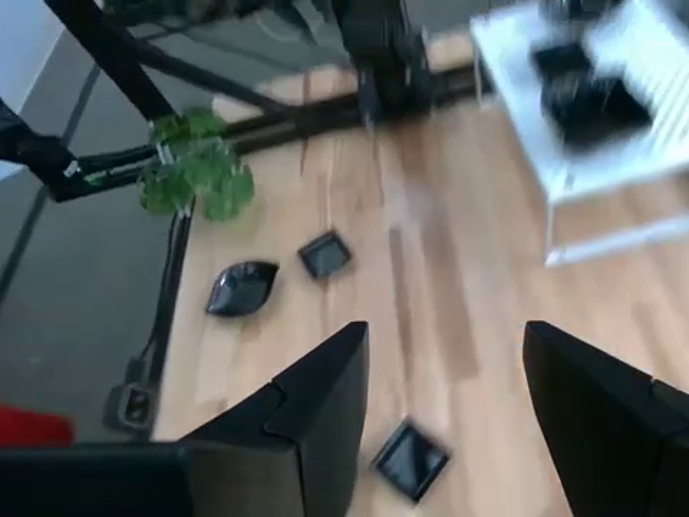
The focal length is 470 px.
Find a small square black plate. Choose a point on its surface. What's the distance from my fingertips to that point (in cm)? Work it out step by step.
Where the fingertips would meet: at (454, 337), depth ≈ 10.9 cm
Small square black plate: at (411, 458), depth ≈ 47.2 cm
Ahead = object depth − fingertip depth = 47.2 − 10.9 = 36.3 cm
Right of the fingertips ≈ -0.9 cm
Down from the fingertips ≈ 18.6 cm
Straight-line distance = √(ahead² + right² + down²) = √(36.3² + (-0.9)² + 18.6²) = 40.8 cm
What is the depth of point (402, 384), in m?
0.528
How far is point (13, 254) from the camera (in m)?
2.133
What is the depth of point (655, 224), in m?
0.563
